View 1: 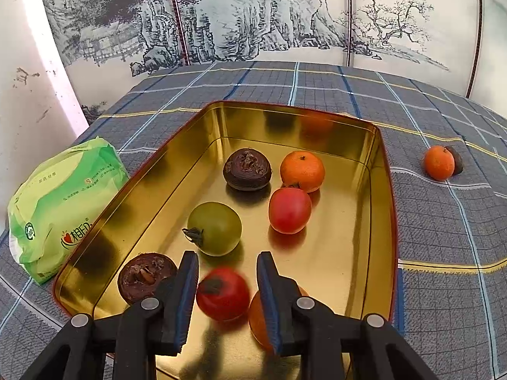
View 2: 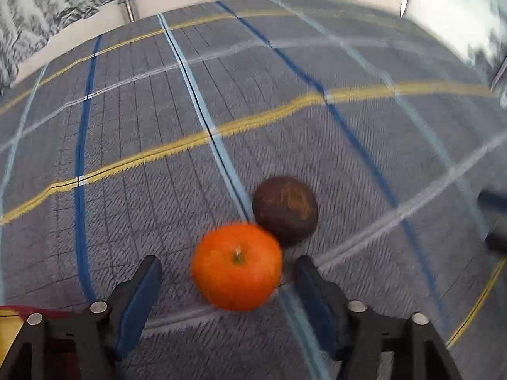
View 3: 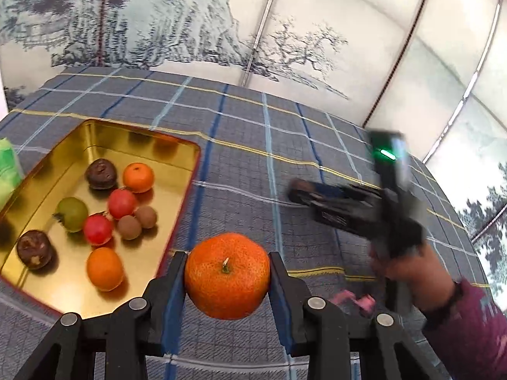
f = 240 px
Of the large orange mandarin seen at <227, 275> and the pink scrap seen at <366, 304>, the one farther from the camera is the pink scrap.
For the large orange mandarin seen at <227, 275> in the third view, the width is 3.8 cm.
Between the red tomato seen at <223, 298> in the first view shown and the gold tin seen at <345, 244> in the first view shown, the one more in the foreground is the red tomato.
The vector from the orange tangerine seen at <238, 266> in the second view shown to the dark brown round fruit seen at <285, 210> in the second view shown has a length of 3.7 cm.
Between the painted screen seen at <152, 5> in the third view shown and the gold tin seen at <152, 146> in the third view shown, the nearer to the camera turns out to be the gold tin.
